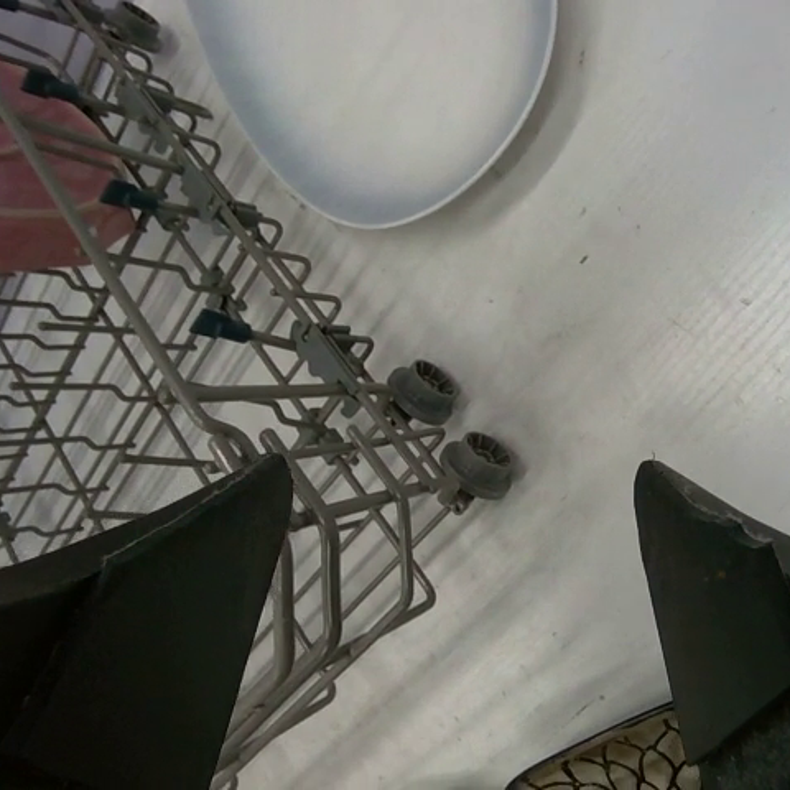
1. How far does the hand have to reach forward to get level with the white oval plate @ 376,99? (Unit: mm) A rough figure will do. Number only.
259
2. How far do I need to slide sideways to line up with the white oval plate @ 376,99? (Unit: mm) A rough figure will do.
56 left
